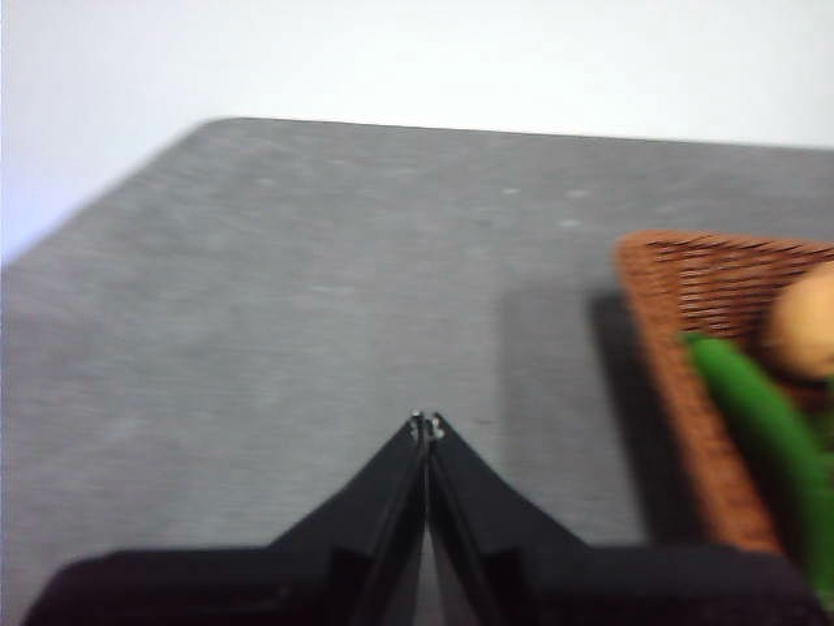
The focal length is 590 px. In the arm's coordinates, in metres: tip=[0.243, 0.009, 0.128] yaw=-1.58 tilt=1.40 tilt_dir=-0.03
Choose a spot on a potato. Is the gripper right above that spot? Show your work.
Potato: pixel (803, 320)
Where the gripper would land: below the picture
Gap right in the picture ≈ 0.195 m
Gap up in the picture ≈ 0.168 m
Picture right, in the arm's axes = (cos(yaw), sin(yaw)) = (cos(-1.58), sin(-1.58)) = (-0.009, -1.000)
Picture up, in the arm's axes = (-sin(yaw), cos(yaw)) = (1.000, -0.009)
Move = gap right * picture right + gap up * picture up = 0.195 * (-0.009, -1.000) + 0.168 * (1.000, -0.009) = (0.166, -0.197) m
New position = tip + move = (0.243, 0.009) + (0.166, -0.197) = (0.409, -0.188) m
Distance to move = sqrt(0.166^2 + (-0.197)^2) = 0.258 m
Lined up (within 0.02 m)? 0.258 >= 0.02, so no
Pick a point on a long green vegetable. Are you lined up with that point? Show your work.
Long green vegetable: pixel (762, 416)
Where the gripper would land: below the picture
Gap right in the picture ≈ 0.153 m
Gap up in the picture ≈ 0.111 m
Picture right, in the arm's axes = (cos(yaw), sin(yaw)) = (cos(-1.58), sin(-1.58)) = (-0.009, -1.000)
Picture up, in the arm's axes = (-sin(yaw), cos(yaw)) = (1.000, -0.009)
Move = gap right * picture right + gap up * picture up = 0.153 * (-0.009, -1.000) + 0.111 * (1.000, -0.009) = (0.110, -0.154) m
New position = tip + move = (0.243, 0.009) + (0.110, -0.154) = (0.353, -0.145) m
Distance to move = sqrt(0.110^2 + (-0.154)^2) = 0.189 m
Lined up (within 0.02 m)? 0.189 >= 0.02, so no
